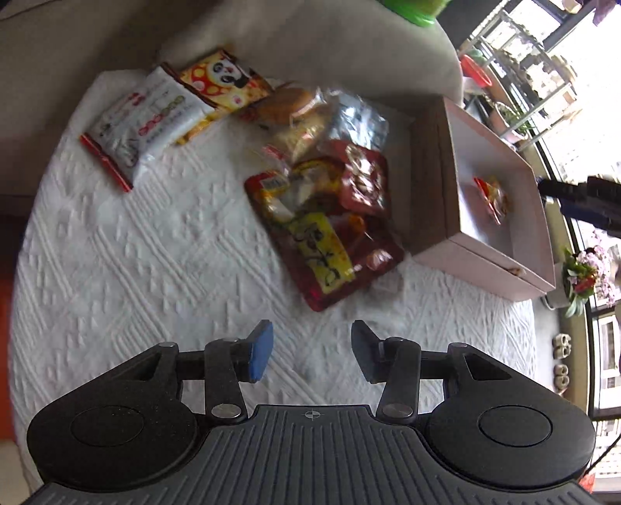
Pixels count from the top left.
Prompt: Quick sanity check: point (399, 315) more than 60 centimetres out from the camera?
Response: No

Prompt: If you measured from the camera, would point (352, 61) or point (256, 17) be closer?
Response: Point (256, 17)

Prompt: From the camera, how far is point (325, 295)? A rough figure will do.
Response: Approximately 22 centimetres

